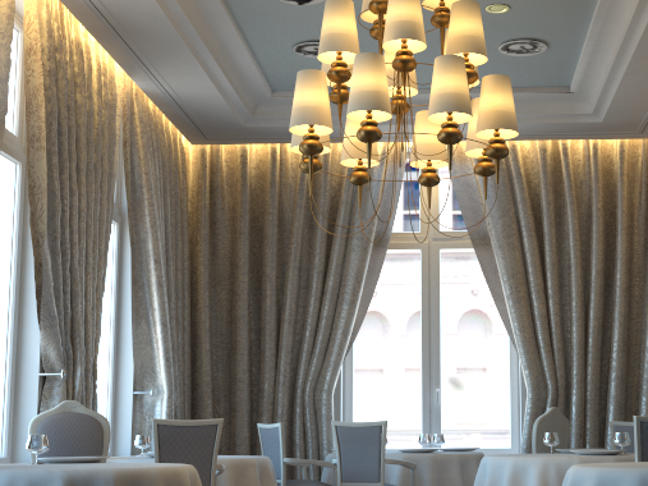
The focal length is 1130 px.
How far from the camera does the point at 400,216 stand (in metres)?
18.9

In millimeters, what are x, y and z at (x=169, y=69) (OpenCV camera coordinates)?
(-1300, -1466, 9766)

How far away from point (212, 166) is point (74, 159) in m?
3.77

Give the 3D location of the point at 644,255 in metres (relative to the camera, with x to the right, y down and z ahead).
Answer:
(3.37, 0.13, 11.69)

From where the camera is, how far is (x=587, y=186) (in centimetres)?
1187

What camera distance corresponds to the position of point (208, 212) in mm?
12124

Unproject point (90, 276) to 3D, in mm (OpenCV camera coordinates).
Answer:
(-1767, 258, 8798)

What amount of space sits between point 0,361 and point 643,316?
6.48 metres

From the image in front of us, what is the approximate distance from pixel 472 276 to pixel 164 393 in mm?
8904

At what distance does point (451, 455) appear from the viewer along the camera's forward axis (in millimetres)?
9941

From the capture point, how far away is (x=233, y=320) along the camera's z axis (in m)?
11.8

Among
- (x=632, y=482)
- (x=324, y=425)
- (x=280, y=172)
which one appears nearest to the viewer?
(x=632, y=482)

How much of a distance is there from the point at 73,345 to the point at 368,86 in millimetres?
3430

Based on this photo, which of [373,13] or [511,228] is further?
[511,228]

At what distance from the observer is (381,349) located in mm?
18519

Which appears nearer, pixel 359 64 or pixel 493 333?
pixel 359 64

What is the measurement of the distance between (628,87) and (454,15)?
371 centimetres

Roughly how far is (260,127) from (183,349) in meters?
2.35

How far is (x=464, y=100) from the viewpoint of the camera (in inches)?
250

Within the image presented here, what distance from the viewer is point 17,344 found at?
27.7 ft

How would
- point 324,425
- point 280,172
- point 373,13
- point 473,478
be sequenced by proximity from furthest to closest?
point 280,172 → point 324,425 → point 473,478 → point 373,13

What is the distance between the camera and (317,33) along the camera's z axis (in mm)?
9575

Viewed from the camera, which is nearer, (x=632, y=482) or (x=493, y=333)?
(x=632, y=482)
